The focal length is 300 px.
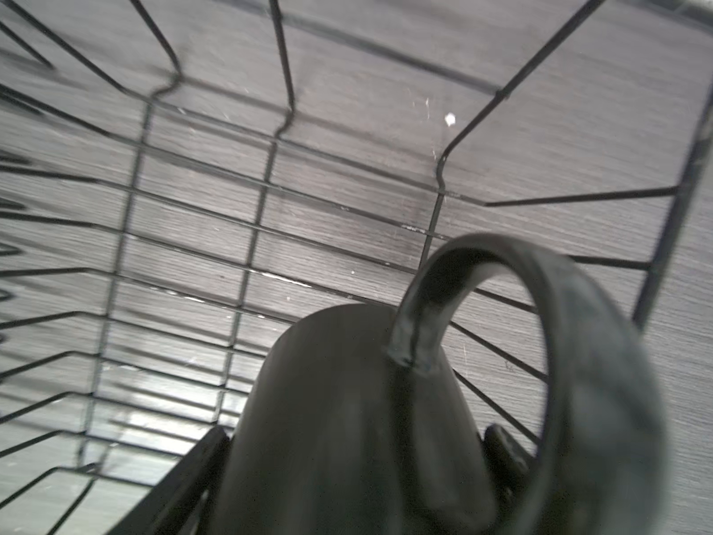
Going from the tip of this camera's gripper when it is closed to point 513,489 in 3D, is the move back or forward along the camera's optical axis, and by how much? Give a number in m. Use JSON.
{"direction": "back", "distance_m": 0.018}

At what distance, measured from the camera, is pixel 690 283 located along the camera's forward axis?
0.241m

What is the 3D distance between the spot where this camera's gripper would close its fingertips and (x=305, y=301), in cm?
12.8

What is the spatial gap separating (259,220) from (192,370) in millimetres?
111

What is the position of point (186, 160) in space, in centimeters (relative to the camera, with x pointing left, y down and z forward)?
(11.2, -6.6, 19.7)

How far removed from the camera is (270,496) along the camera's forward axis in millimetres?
59

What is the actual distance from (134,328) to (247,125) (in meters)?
0.151

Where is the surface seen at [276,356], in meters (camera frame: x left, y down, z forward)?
(0.026, 0.027, 0.097)

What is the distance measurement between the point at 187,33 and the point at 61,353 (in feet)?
0.716

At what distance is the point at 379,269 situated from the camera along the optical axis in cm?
21.7

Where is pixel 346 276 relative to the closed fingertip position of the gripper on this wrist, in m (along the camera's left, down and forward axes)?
(0.006, -0.045, 0.121)

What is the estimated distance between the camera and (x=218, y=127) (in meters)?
0.197

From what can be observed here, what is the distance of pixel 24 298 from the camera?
19.8 centimetres

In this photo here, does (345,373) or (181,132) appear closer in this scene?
(345,373)

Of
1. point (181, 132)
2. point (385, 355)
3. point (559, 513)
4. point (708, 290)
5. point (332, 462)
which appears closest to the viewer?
point (559, 513)

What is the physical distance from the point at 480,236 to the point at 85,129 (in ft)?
0.816

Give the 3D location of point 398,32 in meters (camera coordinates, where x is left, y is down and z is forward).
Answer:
(-0.028, -0.149, 0.204)

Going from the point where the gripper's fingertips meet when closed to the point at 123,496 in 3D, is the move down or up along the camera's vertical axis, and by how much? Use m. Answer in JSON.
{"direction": "down", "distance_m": 0.110}

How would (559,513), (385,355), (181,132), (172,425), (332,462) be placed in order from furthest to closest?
(172,425) → (181,132) → (385,355) → (332,462) → (559,513)

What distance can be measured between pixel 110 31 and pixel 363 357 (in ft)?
0.813

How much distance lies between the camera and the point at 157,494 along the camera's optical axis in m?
0.066

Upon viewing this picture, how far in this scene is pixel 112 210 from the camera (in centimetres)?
19.6

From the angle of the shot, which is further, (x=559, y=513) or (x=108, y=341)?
(x=108, y=341)

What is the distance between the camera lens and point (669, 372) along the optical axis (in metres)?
0.247

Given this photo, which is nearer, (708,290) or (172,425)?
(172,425)

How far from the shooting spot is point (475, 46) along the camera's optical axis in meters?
0.210

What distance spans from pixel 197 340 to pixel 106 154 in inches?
5.03
